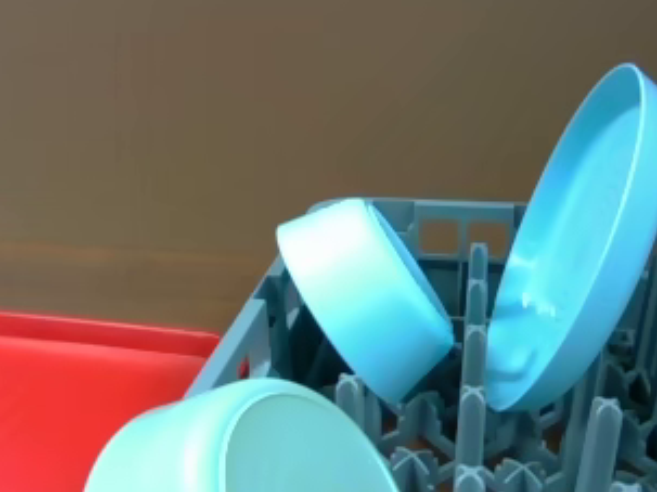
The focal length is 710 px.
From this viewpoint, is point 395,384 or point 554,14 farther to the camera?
point 554,14

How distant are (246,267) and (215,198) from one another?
2.79 inches

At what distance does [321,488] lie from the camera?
8.73 inches

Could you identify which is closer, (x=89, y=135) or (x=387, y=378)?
(x=387, y=378)

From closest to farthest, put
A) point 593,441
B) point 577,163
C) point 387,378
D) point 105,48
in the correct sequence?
1. point 593,441
2. point 387,378
3. point 577,163
4. point 105,48

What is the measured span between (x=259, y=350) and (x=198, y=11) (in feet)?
1.156

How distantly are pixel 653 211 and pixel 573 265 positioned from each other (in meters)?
0.120

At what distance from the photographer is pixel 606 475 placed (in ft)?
0.945

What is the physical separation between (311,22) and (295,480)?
0.444m

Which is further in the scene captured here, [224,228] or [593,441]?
[224,228]

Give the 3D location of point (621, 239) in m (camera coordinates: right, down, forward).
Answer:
(0.116, -0.002, 0.281)

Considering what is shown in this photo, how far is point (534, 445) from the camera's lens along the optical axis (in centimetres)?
37.1

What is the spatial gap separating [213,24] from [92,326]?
26.8 cm

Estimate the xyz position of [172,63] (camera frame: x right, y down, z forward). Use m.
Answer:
(-0.135, -0.156, 0.613)

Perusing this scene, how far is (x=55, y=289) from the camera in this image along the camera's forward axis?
0.609 meters

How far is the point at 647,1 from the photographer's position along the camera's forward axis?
1.719ft

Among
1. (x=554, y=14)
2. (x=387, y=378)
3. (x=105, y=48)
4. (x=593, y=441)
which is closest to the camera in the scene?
(x=593, y=441)

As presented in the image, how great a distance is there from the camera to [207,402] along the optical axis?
0.208m

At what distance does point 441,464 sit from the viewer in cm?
37.8

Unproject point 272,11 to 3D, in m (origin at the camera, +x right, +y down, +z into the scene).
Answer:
(-0.046, -0.190, 0.580)

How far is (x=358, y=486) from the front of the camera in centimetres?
23.9

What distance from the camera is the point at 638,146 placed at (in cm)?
28.8

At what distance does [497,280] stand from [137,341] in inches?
10.13
